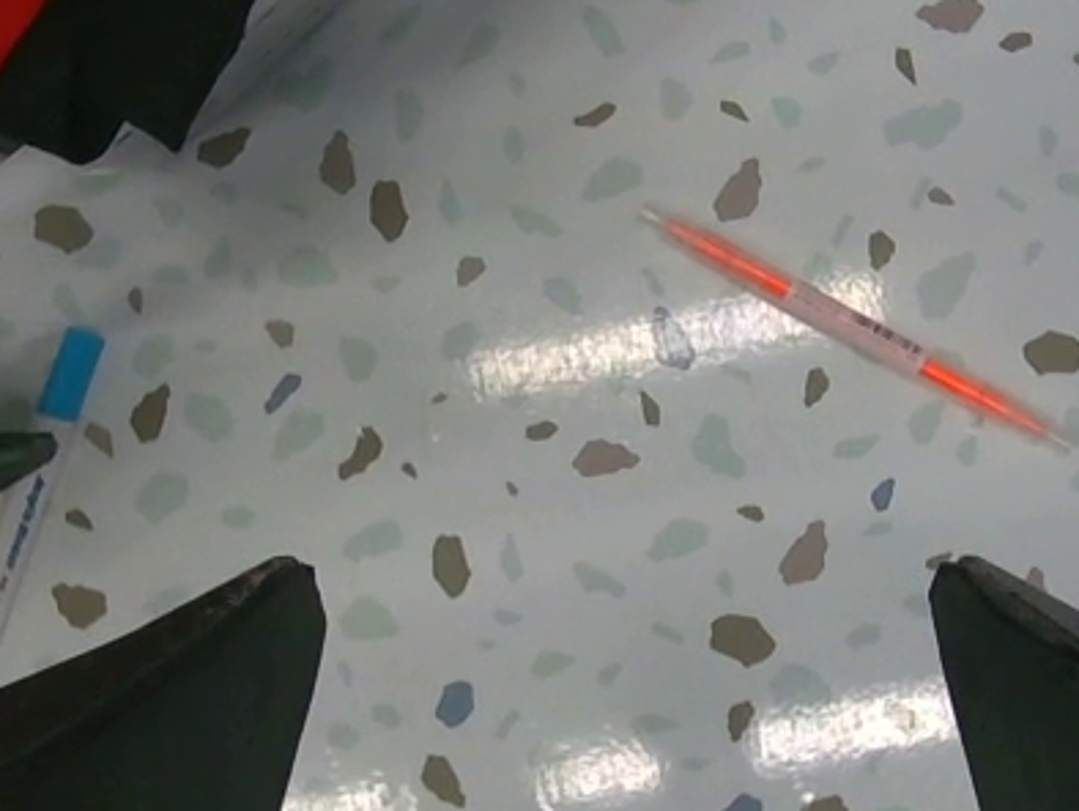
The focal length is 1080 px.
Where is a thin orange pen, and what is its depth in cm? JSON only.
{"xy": [803, 300], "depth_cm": 34.2}
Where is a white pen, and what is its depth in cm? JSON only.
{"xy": [78, 354], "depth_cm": 36.1}
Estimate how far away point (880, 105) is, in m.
0.349
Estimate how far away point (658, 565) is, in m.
0.353
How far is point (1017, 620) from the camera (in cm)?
12.1
